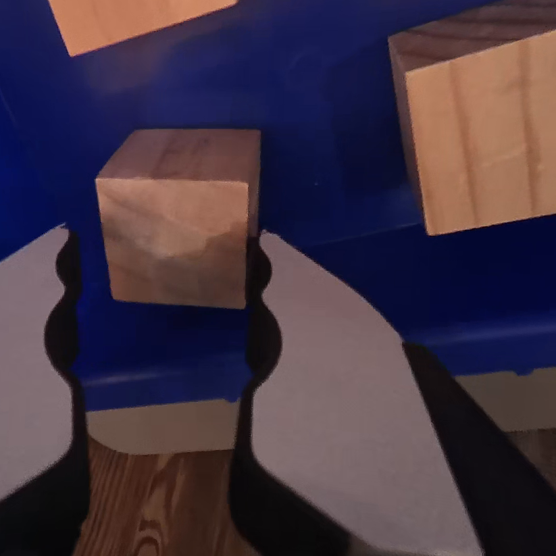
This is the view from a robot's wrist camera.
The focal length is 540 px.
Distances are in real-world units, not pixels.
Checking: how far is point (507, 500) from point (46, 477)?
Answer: 57 millimetres
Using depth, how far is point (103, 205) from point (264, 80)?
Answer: 64 millimetres
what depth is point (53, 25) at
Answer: 146 millimetres
